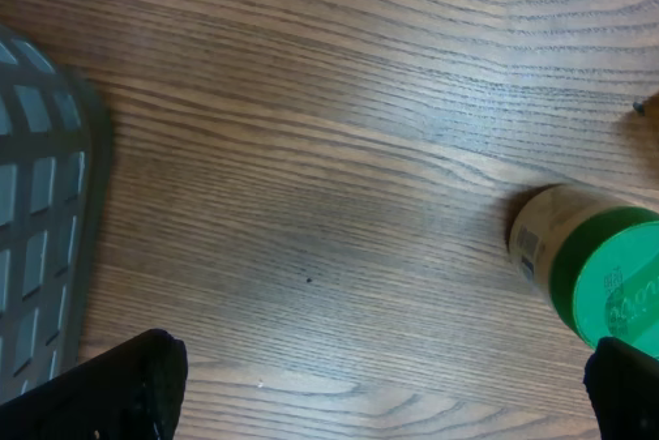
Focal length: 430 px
What is the depth gap between the gripper fingertips and the grey basket at <34, 111>, along the approach direction only?
3.4 in
How much lateral travel brings the tool tip in line with the green-lid jar at <623, 268>?
4.0 in to the right
Please estimate how far the green-lid jar at <623, 268> lies ahead of the gripper tips along its pointing axis.
3.0 in
Horizontally speaking, is the grey basket at <34, 111> right of the tool tip? Reply YES or NO.
NO
